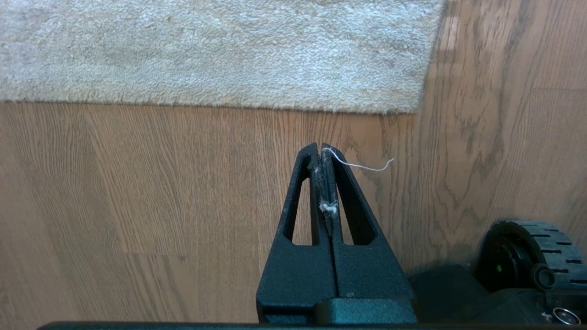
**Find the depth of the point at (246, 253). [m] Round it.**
~0.54 metres

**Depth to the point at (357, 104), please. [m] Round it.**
~0.39 metres

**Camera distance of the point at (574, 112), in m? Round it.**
~0.41 metres

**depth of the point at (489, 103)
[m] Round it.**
~0.41 metres

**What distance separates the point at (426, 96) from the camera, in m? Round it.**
~0.41 metres

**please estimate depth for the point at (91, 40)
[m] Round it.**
~0.39 metres

